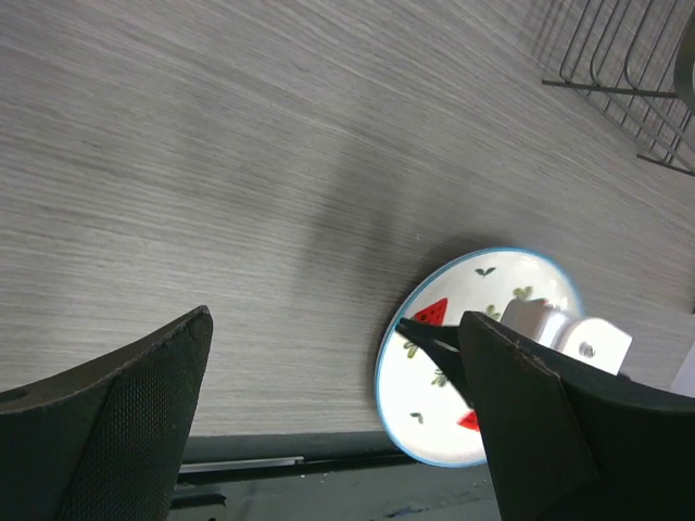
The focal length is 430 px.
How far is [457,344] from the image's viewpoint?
0.273 metres

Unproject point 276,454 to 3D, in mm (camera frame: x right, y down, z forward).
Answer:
(-57, 151, 335)

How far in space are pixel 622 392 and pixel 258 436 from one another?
289mm

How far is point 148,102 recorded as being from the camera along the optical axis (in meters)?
0.213

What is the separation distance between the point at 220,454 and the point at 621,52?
470 mm

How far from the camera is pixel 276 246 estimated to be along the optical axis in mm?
273

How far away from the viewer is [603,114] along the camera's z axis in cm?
38.5

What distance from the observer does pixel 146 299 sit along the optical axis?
244mm

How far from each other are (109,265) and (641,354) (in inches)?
26.20

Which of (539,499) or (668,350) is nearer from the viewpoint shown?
(539,499)

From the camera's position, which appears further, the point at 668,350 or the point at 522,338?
the point at 668,350

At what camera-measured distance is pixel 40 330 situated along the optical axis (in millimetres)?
223

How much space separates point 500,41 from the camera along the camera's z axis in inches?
12.01

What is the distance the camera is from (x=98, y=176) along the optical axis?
21.3cm

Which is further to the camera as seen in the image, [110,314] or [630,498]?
[110,314]

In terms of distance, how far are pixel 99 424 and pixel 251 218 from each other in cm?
19.0

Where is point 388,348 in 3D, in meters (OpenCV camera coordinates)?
(0.031, 0.067, 0.333)

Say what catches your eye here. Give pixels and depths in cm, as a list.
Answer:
- table (337, 423): 34.9 cm
